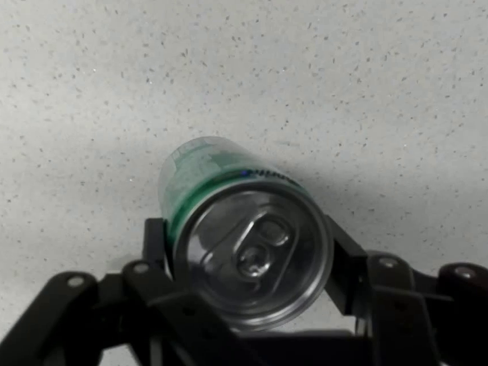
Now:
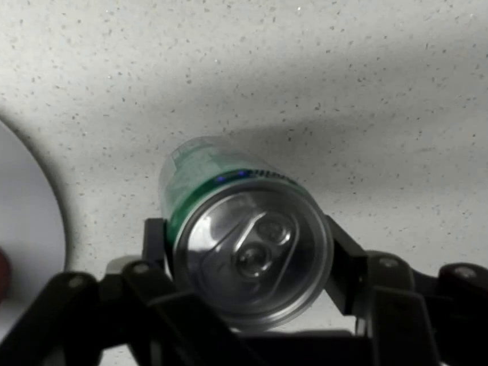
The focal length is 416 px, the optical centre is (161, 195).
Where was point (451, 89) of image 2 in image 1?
[326, 85]
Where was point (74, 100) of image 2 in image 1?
out of view
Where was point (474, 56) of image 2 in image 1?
[354, 55]
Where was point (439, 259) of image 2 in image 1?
hidden
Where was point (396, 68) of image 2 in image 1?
[274, 40]
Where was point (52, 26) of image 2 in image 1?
out of view
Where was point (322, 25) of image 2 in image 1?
out of view
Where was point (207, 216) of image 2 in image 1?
moved
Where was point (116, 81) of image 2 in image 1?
out of view
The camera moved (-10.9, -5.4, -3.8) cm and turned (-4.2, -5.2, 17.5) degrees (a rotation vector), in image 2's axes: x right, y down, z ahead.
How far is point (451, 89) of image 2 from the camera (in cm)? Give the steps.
Match in image 1: (326, 85)
Lens distortion: small
Without the rotation = (326, 85) rotated by (4.2, 5.2, -17.5) degrees = (327, -7)
Parallax in x = 327 - 451 = -124 px
Pixels from centre = 327 - 161 = 166 px
Depth = (focal length × move right - pixels from centre × move ahead) / parallax = (416 × (-10.9) - 166 × (-3.8)) / (-124) = (-4534.4 - (-630.8)) / (-124) = -3903.6 / (-124) = 31.5 cm
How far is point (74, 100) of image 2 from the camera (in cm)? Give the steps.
Match in image 1: out of view, so can't triangulate
Depth ≈ 29.7 cm
